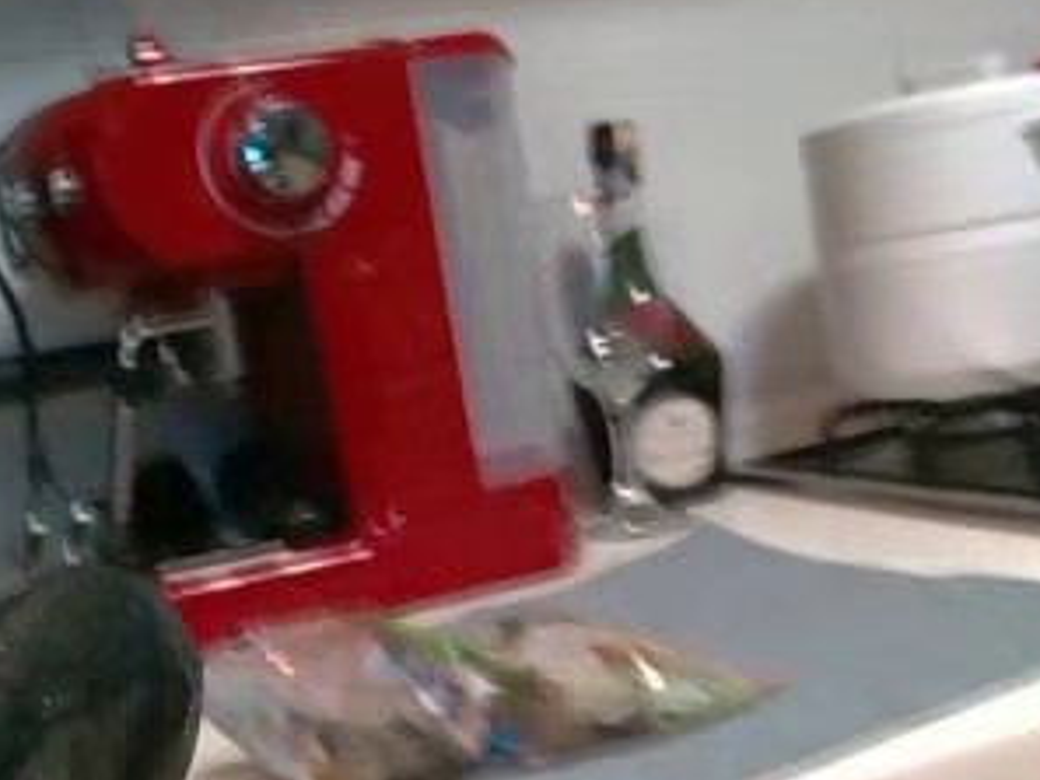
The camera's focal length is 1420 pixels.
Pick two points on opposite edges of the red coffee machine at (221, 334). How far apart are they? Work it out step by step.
Physical size ≈ 25.9 cm
Edges: (36, 361), (541, 288)
Size in the image = √((541 − 36)² + (361 − 288)²) = 510 px
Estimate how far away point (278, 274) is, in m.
0.675
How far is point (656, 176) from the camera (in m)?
0.918
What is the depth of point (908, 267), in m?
0.772
